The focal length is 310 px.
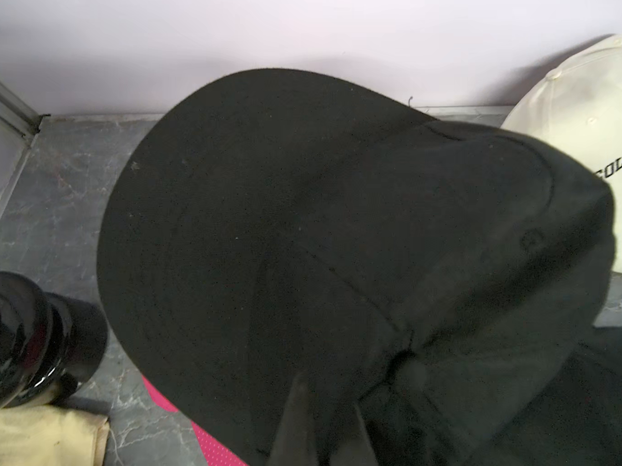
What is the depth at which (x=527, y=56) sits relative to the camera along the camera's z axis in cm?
35.1

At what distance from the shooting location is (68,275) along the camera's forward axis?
35.1 centimetres

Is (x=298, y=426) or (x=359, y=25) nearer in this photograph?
(x=298, y=426)

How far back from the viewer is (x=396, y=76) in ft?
1.253

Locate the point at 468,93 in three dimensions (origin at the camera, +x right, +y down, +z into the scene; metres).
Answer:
(0.210, -0.175, 0.399)

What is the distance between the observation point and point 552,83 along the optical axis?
31.2 centimetres

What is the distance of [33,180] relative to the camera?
1.311ft

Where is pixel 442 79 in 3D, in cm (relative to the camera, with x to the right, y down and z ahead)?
(16.8, -18.5, 38.3)

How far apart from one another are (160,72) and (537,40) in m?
0.454

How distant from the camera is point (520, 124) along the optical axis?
0.314 metres

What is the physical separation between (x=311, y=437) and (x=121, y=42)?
44.8 centimetres

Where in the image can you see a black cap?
(344, 239)

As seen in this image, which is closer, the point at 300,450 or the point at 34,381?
the point at 300,450

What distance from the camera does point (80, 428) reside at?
0.945 ft

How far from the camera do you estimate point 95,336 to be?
308 millimetres

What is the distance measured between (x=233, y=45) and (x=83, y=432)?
1.313ft

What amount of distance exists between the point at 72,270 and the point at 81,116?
22.6cm

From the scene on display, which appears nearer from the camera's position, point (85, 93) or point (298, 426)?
point (298, 426)
